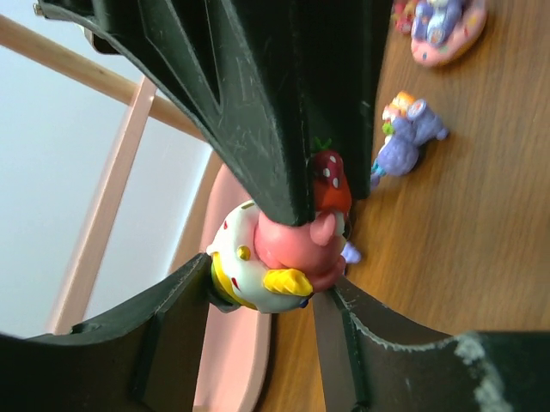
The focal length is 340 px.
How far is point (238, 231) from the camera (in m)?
0.108
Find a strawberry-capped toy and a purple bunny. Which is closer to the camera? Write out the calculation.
Strawberry-capped toy: at (270, 265), depth ≈ 10.2 cm
Purple bunny: at (438, 16), depth ≈ 26.3 cm
Depths: 10.2 < 26.3
Closer: strawberry-capped toy
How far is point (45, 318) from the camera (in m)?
0.615
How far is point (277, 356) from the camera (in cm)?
32.8
